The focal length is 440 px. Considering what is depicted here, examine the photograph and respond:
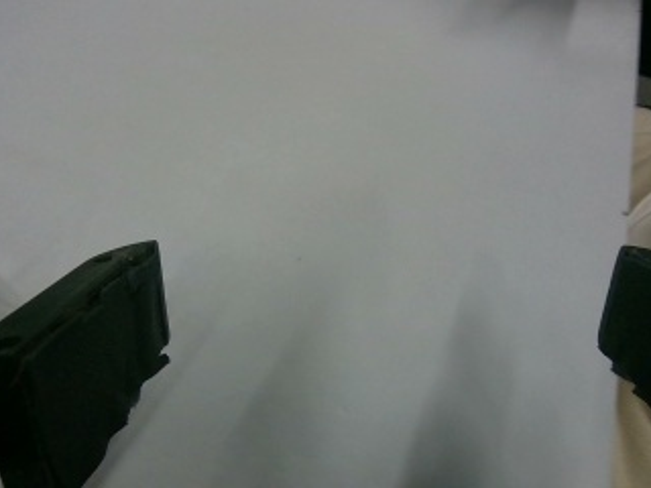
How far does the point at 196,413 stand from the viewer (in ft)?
0.401

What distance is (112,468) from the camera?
4.44 inches

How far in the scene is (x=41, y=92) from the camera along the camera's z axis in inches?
7.75

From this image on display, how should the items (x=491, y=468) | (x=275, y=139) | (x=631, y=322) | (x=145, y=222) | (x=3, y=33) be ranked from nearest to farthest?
(x=631, y=322) → (x=491, y=468) → (x=145, y=222) → (x=275, y=139) → (x=3, y=33)

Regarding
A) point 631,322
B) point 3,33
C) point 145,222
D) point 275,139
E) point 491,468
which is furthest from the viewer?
point 3,33

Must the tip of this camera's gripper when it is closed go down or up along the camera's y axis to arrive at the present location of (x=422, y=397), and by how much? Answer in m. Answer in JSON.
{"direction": "down", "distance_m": 0.037}

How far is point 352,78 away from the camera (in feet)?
0.718

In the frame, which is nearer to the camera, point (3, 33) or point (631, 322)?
point (631, 322)

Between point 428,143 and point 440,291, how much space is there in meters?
0.076

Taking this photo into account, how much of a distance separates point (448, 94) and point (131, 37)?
0.534 feet

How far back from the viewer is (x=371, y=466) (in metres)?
0.117

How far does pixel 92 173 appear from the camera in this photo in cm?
17.0

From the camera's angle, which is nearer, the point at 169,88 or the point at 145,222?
the point at 145,222

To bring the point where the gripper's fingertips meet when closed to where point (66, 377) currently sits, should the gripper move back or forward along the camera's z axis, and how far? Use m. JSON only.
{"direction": "back", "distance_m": 0.050}

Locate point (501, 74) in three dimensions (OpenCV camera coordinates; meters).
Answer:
(0.094, -0.090, 0.231)

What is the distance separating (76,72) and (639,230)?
0.924 feet

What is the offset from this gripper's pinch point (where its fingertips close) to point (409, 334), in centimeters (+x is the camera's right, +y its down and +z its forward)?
(1.3, 2.1, 2.7)

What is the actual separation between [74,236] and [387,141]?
127 millimetres

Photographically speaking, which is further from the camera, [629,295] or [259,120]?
[259,120]

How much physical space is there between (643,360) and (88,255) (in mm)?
155

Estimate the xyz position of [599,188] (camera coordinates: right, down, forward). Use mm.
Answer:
(118, -24, 185)

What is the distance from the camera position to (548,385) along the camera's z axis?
133 mm

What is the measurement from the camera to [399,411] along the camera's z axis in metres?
0.126

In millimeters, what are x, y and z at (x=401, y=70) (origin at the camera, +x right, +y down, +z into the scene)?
(39, -90, 226)

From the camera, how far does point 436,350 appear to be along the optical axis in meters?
0.137

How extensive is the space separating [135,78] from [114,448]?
0.533 feet

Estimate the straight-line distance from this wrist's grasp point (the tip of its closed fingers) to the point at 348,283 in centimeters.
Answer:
3.7
